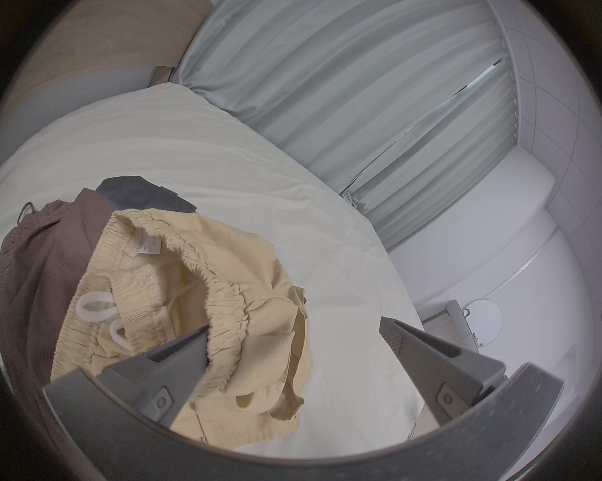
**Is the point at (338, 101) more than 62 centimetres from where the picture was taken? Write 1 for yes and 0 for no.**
1

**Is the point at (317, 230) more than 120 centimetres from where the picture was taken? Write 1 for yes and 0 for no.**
0

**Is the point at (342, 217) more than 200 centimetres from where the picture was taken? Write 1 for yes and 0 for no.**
0

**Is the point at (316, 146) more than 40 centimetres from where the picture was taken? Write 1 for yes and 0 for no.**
1

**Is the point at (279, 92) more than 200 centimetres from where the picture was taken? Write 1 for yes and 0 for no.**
0

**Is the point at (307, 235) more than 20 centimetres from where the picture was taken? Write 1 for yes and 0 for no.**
1

